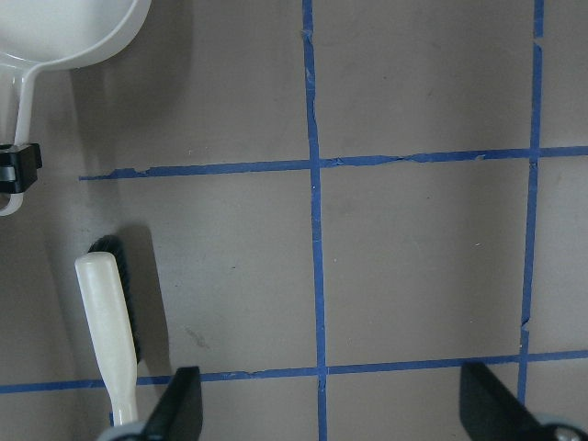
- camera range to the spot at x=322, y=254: 47.2 centimetres.
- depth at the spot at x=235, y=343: 48.7 centimetres.
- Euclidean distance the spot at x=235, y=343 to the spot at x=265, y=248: 11.6 centimetres.
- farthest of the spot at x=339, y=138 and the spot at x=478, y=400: The spot at x=339, y=138.
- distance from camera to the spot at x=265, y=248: 46.9 centimetres.
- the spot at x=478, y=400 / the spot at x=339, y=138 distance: 35.1 centimetres.
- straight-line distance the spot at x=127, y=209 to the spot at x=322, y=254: 21.7 centimetres.
